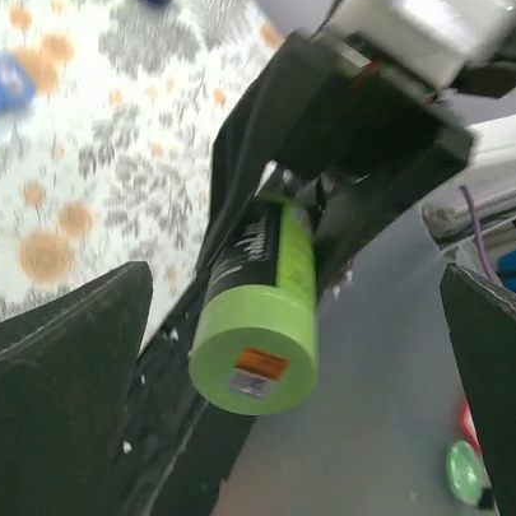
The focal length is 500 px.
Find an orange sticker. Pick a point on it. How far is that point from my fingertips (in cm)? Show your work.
Where the fingertips would meet: pixel (296, 275), depth ≈ 14.9 cm
Orange sticker: pixel (255, 362), depth ≈ 18.8 cm
Ahead = object depth − fingertip depth = 18.8 − 14.9 = 3.9 cm
Right of the fingertips ≈ -1.6 cm
Down from the fingertips ≈ 3.8 cm
Straight-line distance = √(ahead² + right² + down²) = √(3.9² + (-1.6)² + 3.8²) = 5.7 cm
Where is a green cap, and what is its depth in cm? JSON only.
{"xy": [465, 468], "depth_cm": 65.8}
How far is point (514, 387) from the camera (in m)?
0.099
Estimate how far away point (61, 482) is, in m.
0.095
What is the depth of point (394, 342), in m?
0.674
